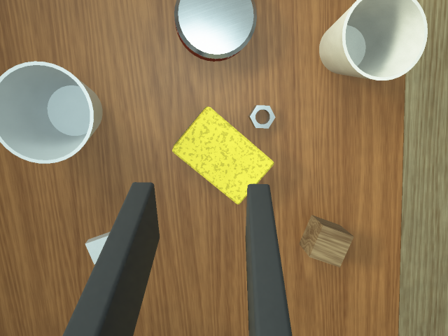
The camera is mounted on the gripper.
What depth does the camera see the cup located at (45, 112) at?
Answer:
Approx. 404 mm
How much should the end effector move right or left, up or down, and forward or back to get to the block located at (96, 245)?
Answer:
Left 146 mm, down 216 mm, forward 226 mm
Side of the cup located at (45, 112) with respect to the end effector: left or right?
Answer:
Left
so is the nut located at (269, 116) left of the tool tip or what
Yes or no?
Answer:
No
